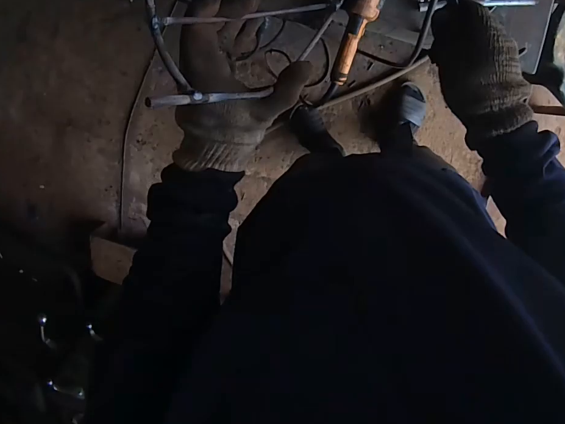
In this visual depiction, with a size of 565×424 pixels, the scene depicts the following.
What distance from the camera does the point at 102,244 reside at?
1393mm

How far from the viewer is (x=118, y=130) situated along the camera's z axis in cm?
134.2

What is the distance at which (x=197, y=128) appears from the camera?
0.299 m

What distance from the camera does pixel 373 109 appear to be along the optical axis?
1.180 metres

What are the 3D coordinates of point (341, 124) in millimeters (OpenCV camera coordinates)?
(195, -291, 1214)

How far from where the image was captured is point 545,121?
112.7 cm

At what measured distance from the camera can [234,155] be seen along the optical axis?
321mm

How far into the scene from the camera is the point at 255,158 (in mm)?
1306

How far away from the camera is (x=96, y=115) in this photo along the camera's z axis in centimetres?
134.2

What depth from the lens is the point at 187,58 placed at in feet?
0.861
